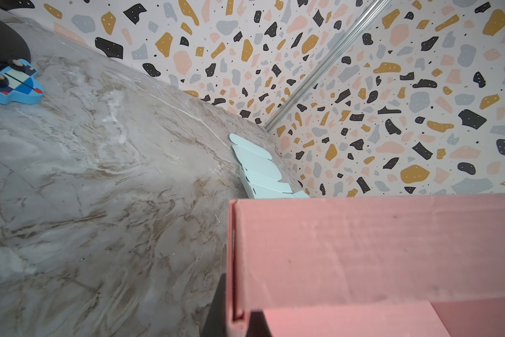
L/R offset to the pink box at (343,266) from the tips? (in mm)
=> 33 to the right
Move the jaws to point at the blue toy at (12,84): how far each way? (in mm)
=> 276 to the left, 78 up
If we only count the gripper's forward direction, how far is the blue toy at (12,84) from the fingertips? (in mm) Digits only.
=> 204
